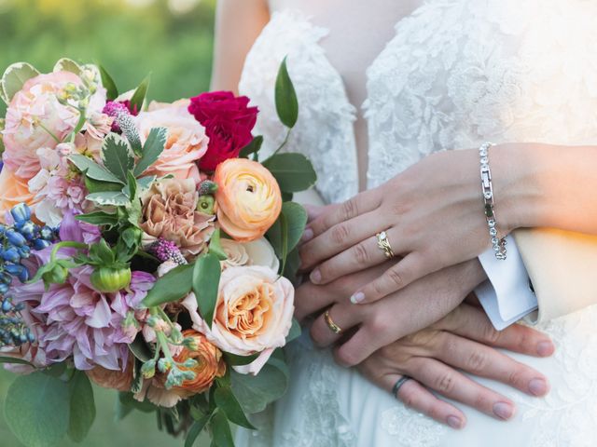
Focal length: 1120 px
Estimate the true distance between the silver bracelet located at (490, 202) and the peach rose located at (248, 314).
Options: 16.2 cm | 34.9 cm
16.2 cm
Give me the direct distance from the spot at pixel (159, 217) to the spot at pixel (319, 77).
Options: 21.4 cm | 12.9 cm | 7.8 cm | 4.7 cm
21.4 cm
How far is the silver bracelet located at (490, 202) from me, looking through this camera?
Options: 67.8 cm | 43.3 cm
67.8 cm
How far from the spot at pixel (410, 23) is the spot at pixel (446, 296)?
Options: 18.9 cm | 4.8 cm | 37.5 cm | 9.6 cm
18.9 cm
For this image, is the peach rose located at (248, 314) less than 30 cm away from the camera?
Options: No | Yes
No
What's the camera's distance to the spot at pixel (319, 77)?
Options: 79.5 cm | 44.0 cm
79.5 cm
